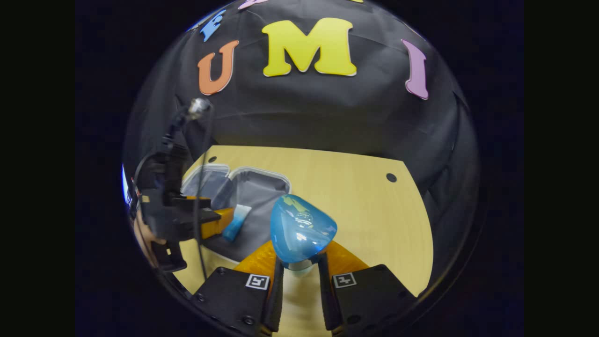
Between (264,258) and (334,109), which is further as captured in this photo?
(334,109)

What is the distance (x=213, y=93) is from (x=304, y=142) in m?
0.581

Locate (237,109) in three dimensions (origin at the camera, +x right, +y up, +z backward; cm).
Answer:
(-29.2, 40.7, -63.8)

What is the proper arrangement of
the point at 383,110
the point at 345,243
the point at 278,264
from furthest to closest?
the point at 383,110
the point at 345,243
the point at 278,264

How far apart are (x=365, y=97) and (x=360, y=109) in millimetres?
67

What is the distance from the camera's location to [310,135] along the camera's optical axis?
0.686 metres

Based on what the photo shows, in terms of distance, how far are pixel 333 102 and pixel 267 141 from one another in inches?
15.31

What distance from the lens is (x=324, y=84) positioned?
0.486 m

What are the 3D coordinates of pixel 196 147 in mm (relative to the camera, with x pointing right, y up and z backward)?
(-712, 281, -892)

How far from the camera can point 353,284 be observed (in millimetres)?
61

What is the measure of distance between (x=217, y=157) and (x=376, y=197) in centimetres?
76.1

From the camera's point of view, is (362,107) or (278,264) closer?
(278,264)

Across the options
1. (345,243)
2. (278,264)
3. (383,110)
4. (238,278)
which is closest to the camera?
(238,278)

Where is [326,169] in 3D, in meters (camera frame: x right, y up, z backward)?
(0.118, 0.061, -0.597)

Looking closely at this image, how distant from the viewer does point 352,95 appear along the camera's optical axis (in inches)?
19.41

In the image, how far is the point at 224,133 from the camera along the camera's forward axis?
76.7cm

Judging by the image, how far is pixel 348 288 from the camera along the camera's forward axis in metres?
0.059

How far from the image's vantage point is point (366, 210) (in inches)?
17.40

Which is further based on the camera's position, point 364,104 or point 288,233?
point 364,104

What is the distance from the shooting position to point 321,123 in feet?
2.056

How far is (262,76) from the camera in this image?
1.596ft

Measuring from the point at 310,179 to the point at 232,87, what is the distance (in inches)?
24.08
